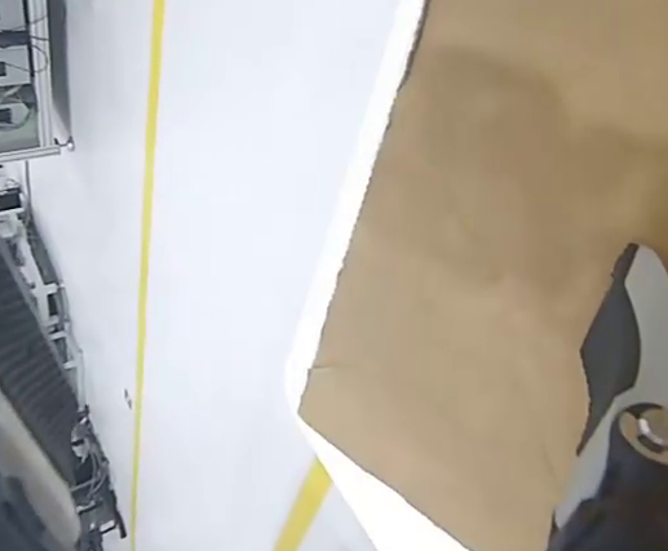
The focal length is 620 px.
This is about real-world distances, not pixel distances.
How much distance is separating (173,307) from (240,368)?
1.946 feet

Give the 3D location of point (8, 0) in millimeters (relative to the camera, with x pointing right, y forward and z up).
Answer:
(-1528, 2704, 1283)

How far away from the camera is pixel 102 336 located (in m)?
3.884

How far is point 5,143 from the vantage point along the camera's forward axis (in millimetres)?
3218

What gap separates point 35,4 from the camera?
2762 mm

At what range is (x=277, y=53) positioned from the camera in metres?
1.583

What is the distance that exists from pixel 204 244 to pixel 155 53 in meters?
0.725

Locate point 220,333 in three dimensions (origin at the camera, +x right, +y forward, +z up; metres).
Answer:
(-0.431, 2.367, -0.219)

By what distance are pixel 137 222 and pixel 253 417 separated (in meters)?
1.092

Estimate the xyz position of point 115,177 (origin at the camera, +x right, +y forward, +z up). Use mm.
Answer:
(-1046, 2896, 468)

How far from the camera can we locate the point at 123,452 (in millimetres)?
4273

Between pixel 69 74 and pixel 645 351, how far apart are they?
11.394ft

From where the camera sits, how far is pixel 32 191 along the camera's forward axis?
4.579m

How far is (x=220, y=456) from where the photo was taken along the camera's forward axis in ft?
8.913

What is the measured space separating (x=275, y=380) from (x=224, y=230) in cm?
53.4

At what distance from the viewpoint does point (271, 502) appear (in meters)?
2.403

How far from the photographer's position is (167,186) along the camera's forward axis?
2409 mm
